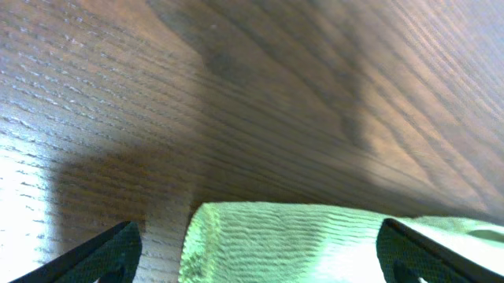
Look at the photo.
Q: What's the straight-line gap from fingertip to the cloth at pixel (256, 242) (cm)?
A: About 0.7 centimeters.
